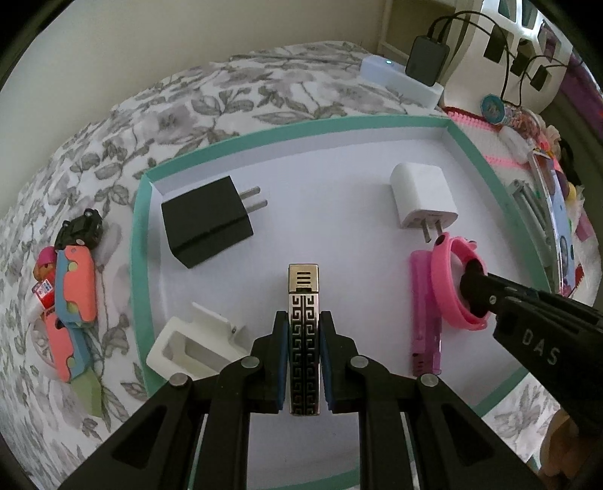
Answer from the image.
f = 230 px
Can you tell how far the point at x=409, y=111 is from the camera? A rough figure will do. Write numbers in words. Twenty-one centimetres.
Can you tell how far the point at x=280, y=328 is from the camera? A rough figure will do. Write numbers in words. Eleven centimetres.
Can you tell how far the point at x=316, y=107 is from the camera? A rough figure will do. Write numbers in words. Twenty-one centimetres.
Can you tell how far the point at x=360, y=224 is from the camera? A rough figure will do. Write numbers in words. Sixteen centimetres.
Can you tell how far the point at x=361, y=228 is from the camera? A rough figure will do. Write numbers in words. Fifteen centimetres.
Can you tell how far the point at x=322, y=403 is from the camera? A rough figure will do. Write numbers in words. Twelve centimetres.
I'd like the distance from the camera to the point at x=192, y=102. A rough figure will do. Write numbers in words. Twenty-one centimetres.
